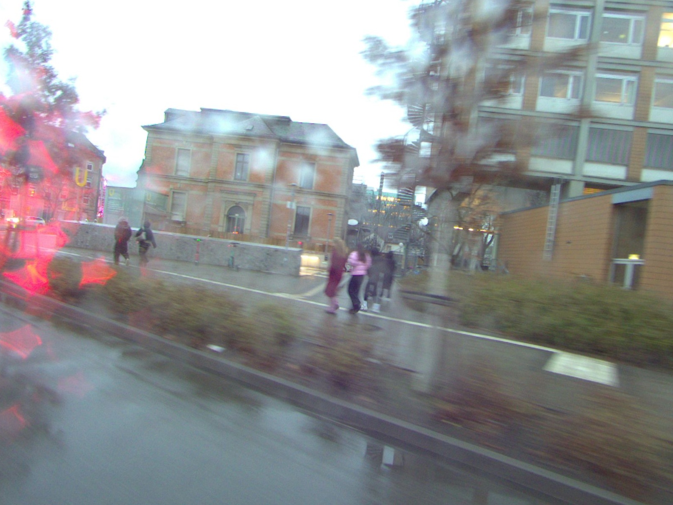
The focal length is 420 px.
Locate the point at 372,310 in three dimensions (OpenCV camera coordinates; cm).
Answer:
(96, 150, 1104)

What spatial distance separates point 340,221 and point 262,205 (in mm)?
7494

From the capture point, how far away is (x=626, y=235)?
53.9ft

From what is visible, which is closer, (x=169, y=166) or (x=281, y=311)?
(x=281, y=311)

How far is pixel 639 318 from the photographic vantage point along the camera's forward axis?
808 cm

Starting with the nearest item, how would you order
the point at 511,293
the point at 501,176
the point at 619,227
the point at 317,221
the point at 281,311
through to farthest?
the point at 501,176, the point at 281,311, the point at 511,293, the point at 619,227, the point at 317,221

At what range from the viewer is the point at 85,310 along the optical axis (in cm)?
735

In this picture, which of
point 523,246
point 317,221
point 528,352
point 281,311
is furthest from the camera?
point 317,221

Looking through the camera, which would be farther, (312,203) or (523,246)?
(312,203)

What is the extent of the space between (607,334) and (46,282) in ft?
37.1

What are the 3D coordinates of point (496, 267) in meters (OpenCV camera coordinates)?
(9.83, 0.84, 25.11)

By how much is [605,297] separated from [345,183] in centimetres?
3142

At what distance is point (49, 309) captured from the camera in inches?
303

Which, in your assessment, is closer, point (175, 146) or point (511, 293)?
point (511, 293)

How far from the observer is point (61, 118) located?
11033mm

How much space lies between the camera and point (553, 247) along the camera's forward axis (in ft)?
66.6

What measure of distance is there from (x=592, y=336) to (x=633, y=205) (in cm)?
1089

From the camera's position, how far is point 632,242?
647 inches

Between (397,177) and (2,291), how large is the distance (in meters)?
8.91

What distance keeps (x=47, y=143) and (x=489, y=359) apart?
39.6 feet

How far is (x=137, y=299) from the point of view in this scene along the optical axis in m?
6.81

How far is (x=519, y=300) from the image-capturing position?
9.93m

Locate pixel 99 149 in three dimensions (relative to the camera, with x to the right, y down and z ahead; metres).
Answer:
(-6.88, -2.88, 12.34)
